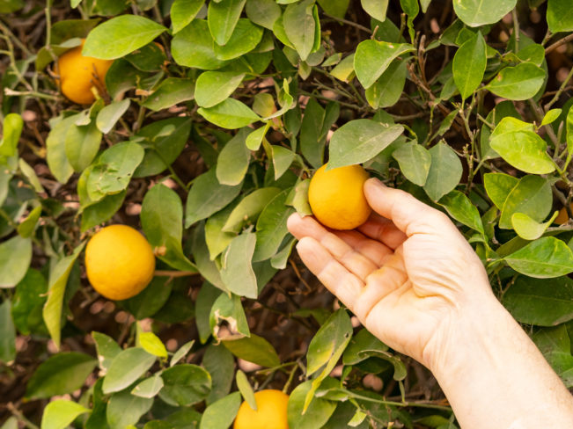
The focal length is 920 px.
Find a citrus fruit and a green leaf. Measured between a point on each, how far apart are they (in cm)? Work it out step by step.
Citrus fruit: at (119, 262), depth ≈ 83.5 cm
Green leaf: at (58, 294), depth ≈ 87.3 cm
Difference in the image plane ≈ 7.4 cm
Depth difference = 87.3 − 83.5 = 3.8 cm
Total distance = √(difference in the image plane² + depth difference²) = √(7.4² + 3.8²) = 8.3 cm
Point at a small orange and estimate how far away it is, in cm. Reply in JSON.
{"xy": [339, 197], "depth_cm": 72.4}
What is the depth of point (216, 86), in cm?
74.7
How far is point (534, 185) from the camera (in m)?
0.700
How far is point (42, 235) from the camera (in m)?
0.968
